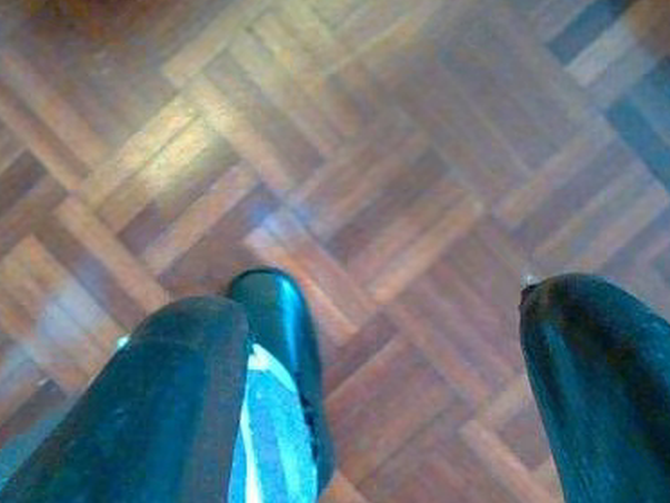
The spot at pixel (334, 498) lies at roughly 66.1 cm from the camera.
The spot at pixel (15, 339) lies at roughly 65.4 cm from the camera.
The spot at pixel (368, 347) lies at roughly 64.6 cm from the camera.
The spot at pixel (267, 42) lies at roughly 61.6 cm from the camera.
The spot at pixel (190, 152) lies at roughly 63.1 cm from the camera.
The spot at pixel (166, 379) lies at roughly 7.1 cm from the camera.
